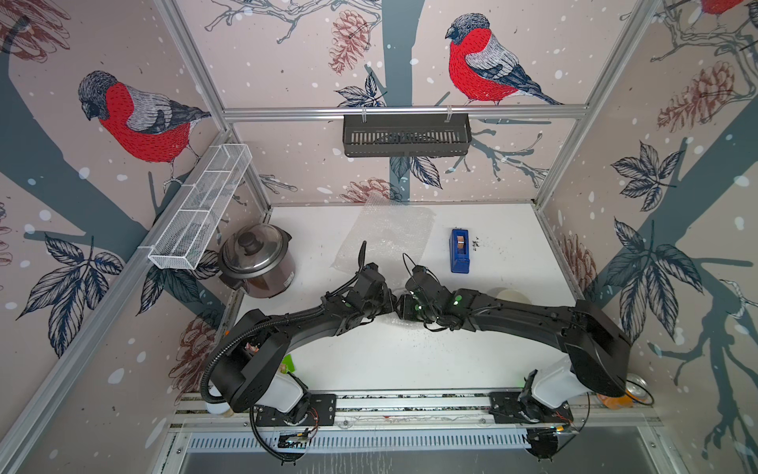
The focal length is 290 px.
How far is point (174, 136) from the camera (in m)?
0.782
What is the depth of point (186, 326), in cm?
80.7
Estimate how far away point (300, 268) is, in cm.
104.3
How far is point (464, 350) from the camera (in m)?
0.854
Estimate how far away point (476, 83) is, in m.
0.912
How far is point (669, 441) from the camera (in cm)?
71.0
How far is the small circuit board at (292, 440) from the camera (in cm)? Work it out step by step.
Opposite edges: (277, 440), (307, 440)
True size ≈ 7.7 cm
Apparent size = 307 − 277 = 30 px
Depth = focal length × true size ÷ apparent size = 290 × 7.7 ÷ 30 = 74.4 cm
